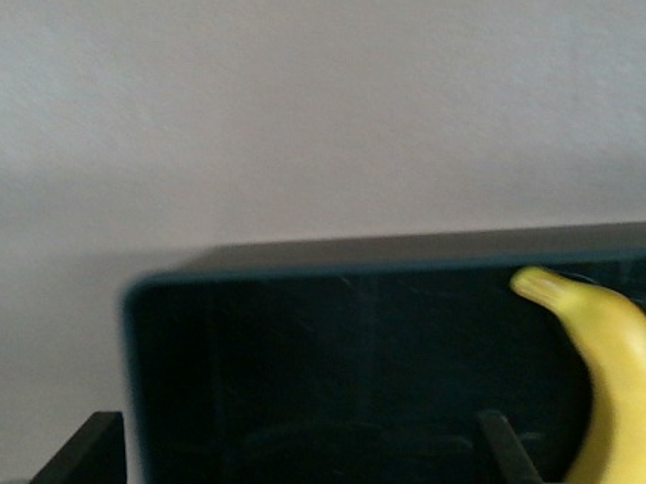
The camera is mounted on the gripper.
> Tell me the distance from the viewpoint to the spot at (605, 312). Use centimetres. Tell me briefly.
The camera is 28.5 cm from the spot at (605, 312).
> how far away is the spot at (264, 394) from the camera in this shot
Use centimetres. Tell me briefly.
Approximately 32.9 cm.
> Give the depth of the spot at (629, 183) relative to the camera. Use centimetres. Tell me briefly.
It's 30.5 cm away.
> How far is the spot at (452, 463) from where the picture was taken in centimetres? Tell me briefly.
That's 33.4 cm.
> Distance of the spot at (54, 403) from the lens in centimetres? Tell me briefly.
It's 33.5 cm away.
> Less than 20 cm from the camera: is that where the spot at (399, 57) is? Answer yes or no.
no
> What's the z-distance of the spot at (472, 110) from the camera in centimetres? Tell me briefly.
Estimated at 30.1 cm.
